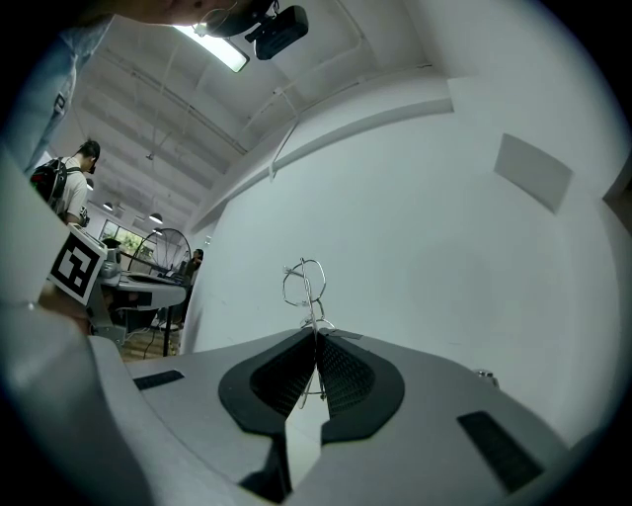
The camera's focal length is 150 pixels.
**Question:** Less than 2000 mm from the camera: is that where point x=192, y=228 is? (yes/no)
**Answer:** no

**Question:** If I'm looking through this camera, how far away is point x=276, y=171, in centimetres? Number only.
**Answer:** 108.6

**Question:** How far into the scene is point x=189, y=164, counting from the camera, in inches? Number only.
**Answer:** 110.4

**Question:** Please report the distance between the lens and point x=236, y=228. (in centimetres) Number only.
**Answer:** 110.4

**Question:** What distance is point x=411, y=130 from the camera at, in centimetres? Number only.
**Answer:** 48.3

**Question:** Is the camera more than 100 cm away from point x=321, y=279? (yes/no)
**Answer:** no

